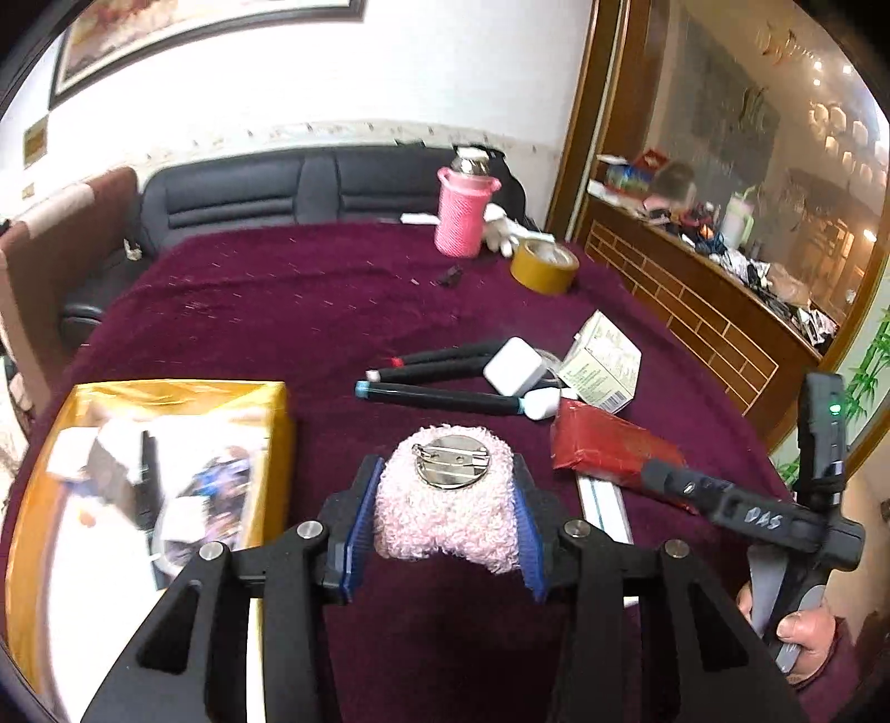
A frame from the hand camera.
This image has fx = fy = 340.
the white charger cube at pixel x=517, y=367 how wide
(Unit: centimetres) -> 5.2 centimetres or so.
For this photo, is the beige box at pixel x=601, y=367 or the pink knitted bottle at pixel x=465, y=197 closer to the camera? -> It looks like the beige box is nearer.
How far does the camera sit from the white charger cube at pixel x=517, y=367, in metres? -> Somewhere near 0.309 metres.
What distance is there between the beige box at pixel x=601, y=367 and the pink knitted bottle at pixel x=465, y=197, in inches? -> Around 14.1 inches.
